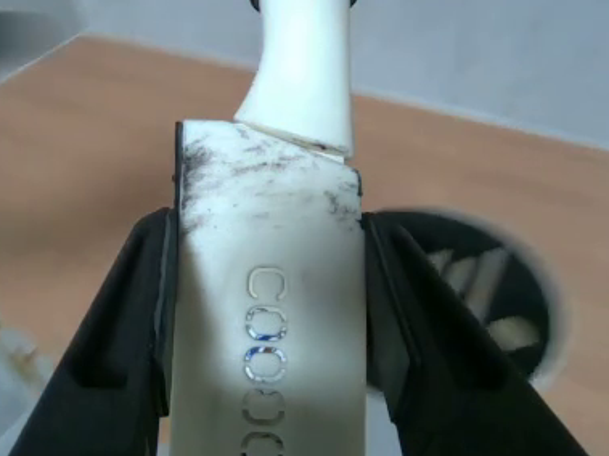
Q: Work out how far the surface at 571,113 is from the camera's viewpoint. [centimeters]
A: About 73.8 cm.
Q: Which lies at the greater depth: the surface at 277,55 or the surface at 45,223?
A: The surface at 45,223.
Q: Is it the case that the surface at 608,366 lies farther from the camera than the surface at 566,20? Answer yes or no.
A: No.
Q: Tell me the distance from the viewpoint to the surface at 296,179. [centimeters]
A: About 13.4 cm.
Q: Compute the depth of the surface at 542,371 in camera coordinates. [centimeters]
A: About 29.4 cm.
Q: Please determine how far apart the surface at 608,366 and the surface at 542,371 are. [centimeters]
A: About 28.0 cm.
